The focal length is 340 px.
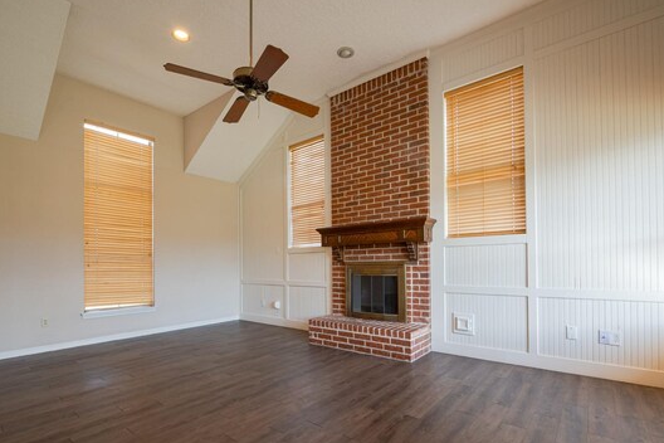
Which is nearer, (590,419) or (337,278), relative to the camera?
(590,419)

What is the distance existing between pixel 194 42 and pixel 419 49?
8.26 feet

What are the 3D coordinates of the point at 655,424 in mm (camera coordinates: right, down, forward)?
(2045, 1283, 2047)

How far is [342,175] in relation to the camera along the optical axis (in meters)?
4.75

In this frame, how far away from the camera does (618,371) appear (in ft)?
8.96

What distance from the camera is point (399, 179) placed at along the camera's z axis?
4164 millimetres

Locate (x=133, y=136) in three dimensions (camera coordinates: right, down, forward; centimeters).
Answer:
(-293, -125, 518)

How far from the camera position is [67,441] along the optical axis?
2.06 meters

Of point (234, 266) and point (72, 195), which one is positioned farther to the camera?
point (234, 266)

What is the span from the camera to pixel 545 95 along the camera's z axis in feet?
10.6

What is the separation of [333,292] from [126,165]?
3.53m

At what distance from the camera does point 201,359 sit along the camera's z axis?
3.71m

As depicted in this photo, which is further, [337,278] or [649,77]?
[337,278]

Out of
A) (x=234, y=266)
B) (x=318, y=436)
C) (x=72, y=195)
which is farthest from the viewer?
(x=234, y=266)

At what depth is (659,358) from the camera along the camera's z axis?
2.59 m

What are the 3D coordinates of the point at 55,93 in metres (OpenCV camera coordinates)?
(-3.43, -1.58, 4.40)

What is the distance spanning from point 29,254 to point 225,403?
3.31 m

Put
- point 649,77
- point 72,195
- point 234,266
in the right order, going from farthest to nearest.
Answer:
point 234,266 > point 72,195 > point 649,77

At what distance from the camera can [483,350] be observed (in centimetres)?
343

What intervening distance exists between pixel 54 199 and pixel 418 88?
4652 mm

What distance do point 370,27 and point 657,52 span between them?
8.10 ft

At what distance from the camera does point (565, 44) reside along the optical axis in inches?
124

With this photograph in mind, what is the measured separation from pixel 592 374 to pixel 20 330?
592cm
